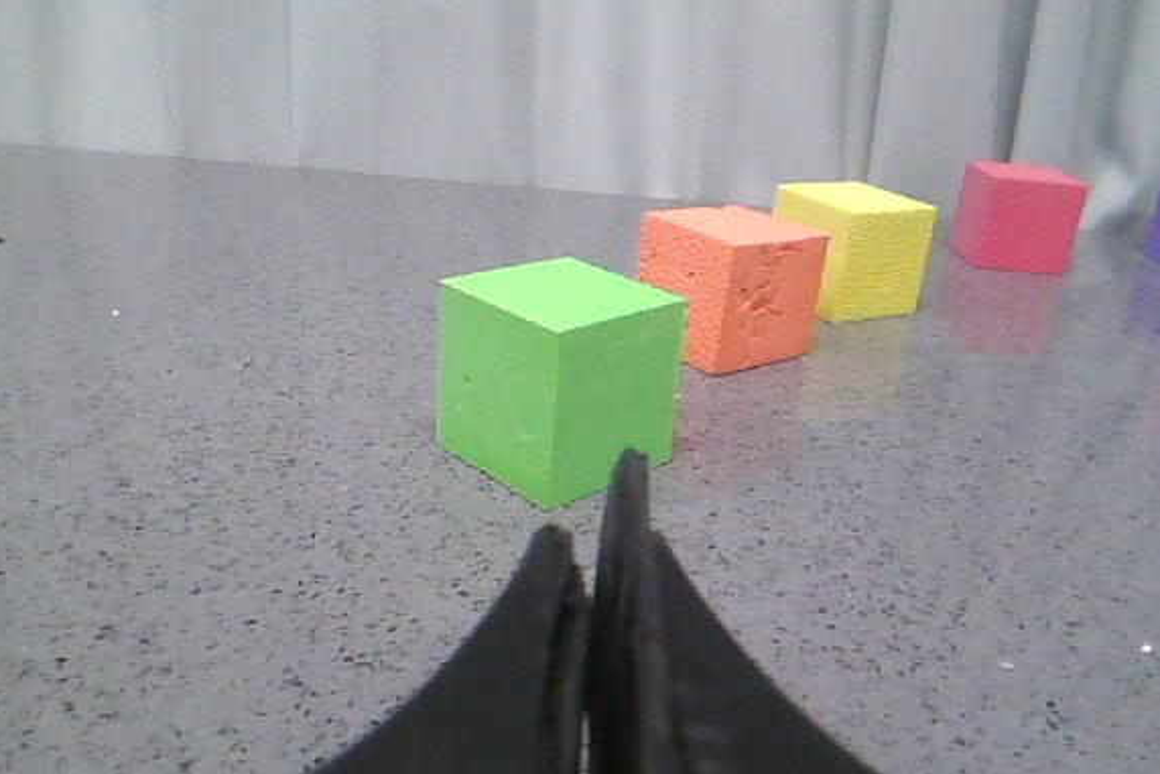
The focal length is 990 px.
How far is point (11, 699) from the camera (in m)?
0.224
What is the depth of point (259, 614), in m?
0.259
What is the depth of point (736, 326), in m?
0.435
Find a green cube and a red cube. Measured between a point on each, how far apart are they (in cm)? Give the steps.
Green cube: pixel (559, 348), depth ≈ 29.9 cm
Red cube: pixel (1020, 210), depth ≈ 63.7 cm
Difference across the image ≈ 29.3 cm
Depth difference = 63.7 − 29.9 = 33.8 cm
Straight-line distance = √(difference across the image² + depth difference²) = √(29.3² + 33.8²) = 44.7 cm
